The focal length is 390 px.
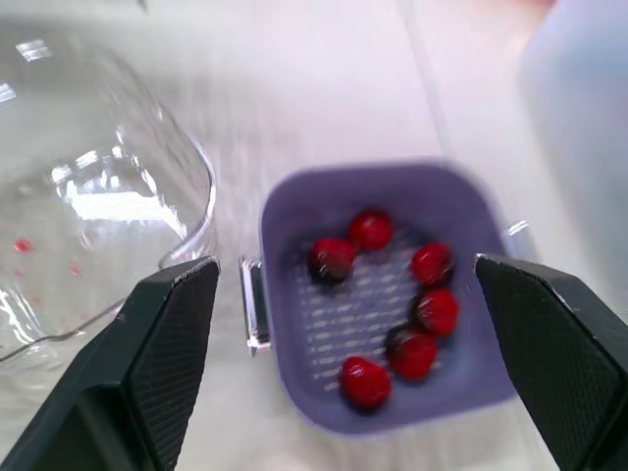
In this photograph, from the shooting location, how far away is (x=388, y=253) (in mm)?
264

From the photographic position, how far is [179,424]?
72 mm

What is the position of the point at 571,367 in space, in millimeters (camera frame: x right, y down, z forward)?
(44, 22, 66)

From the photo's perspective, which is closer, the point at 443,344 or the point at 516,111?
the point at 443,344

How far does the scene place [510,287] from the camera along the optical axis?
0.086 metres

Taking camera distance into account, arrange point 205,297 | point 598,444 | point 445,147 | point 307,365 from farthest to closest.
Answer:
1. point 445,147
2. point 307,365
3. point 205,297
4. point 598,444

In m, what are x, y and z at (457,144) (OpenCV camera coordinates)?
(0.117, -0.077, 0.313)

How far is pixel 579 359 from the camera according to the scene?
0.064 meters

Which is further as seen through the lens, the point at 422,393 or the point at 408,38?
the point at 408,38

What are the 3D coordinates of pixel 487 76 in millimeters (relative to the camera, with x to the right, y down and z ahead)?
(157, -148, 347)

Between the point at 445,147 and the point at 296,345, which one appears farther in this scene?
the point at 445,147

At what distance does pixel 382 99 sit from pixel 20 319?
297mm

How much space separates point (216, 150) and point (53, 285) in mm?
136

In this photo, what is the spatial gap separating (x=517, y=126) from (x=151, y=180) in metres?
0.301

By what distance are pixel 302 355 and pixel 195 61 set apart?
0.799ft

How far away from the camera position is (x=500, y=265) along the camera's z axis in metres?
0.091

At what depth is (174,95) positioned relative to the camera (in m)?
0.293

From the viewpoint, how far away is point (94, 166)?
0.863 ft

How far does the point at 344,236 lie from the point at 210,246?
0.090 m

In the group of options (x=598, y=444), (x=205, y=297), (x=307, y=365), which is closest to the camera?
(x=598, y=444)

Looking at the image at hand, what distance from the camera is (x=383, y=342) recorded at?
0.242 metres

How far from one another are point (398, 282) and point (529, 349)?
181 mm

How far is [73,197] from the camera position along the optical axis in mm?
253
